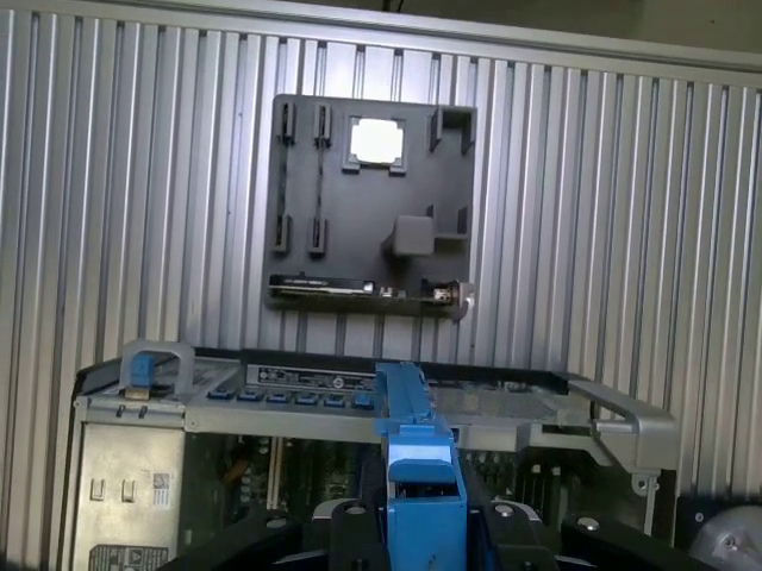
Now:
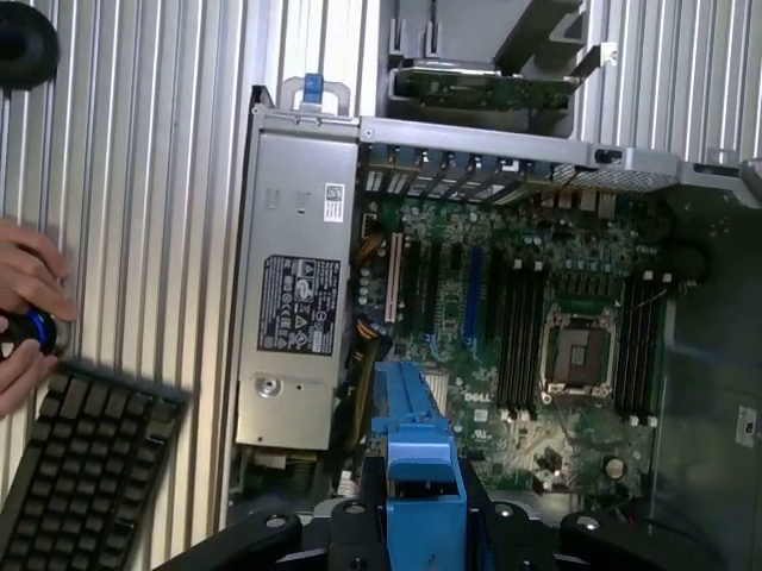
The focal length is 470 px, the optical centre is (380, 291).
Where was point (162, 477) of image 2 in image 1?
out of view
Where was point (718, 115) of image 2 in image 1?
[618, 291]
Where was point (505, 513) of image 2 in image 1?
on the gripper
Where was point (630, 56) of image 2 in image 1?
[527, 233]
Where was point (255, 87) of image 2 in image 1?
[80, 374]
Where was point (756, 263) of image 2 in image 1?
[620, 500]
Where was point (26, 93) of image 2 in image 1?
out of view
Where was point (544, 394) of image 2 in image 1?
out of view
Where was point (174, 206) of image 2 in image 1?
[59, 397]
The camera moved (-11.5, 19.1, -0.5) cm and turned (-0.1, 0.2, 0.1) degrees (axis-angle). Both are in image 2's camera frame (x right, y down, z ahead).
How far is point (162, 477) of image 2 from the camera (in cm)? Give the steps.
Same point in image 1: out of view, so can't triangulate
Depth ≈ 46.8 cm
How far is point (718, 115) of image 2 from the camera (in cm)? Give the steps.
Same point in image 1: (618, 291)
Lens distortion: small
Corrected for the turn = (618, 291) rotated by (0.1, -0.2, -0.1) degrees = (616, 290)
Parallax in y = 290 - 115 = 175 px
Pixels from centre = 290 - 291 = -1 px
Depth = (focal length × move down - pixels from centre × move ahead) / parallax = (470 × 19.1 - (-1) × (-0.5)) / 175 = (8977 - 0.5) / 175 = 8976.5 / 175 = 51.3 cm
